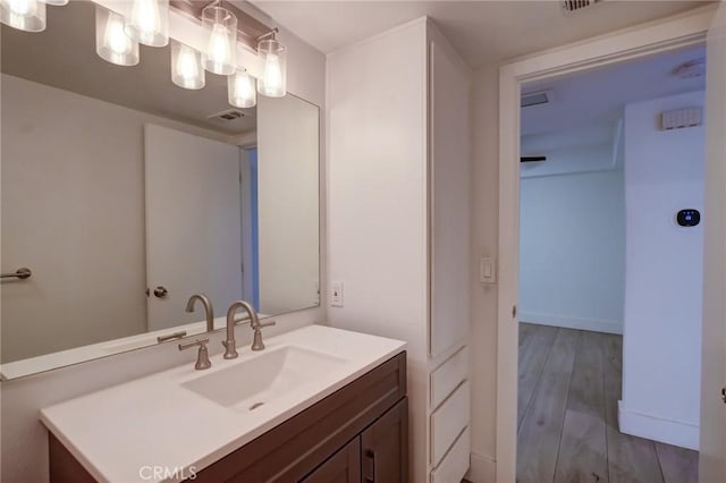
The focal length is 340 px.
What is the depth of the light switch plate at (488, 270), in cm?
181.8
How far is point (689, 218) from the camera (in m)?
2.123
